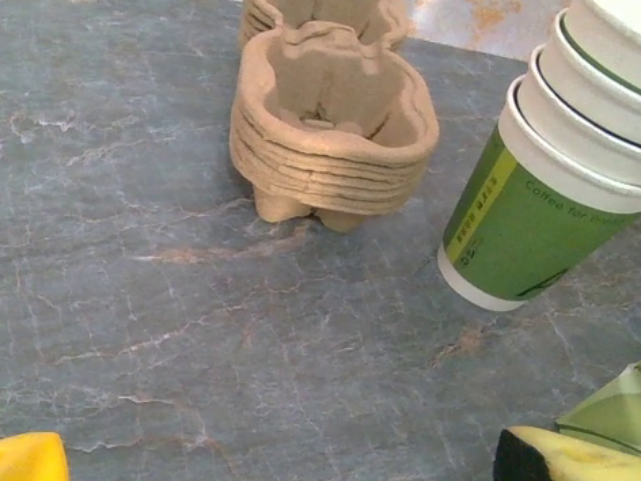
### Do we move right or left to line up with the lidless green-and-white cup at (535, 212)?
Right

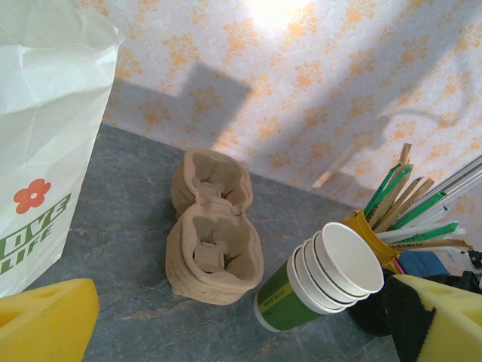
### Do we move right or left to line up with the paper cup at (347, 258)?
Right

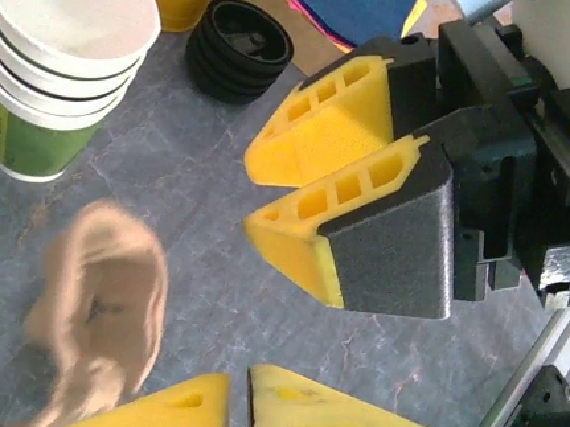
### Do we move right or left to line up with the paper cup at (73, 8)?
Left

